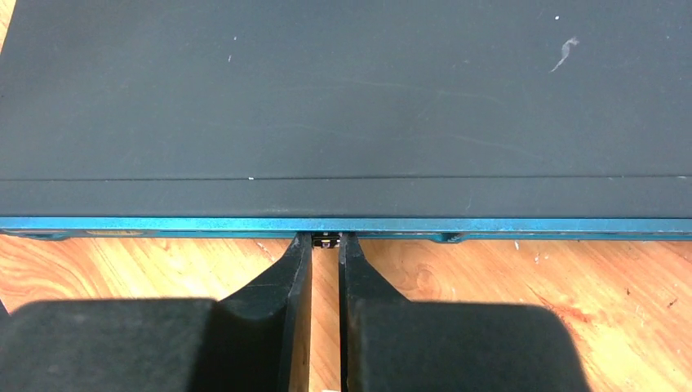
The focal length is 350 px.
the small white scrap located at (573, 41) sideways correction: 0.102 m to the right
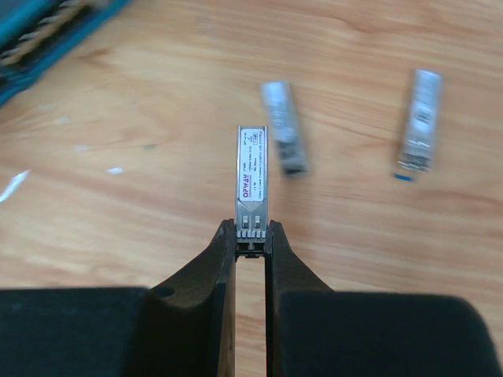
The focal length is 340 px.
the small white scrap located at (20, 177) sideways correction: 0.149 m to the left
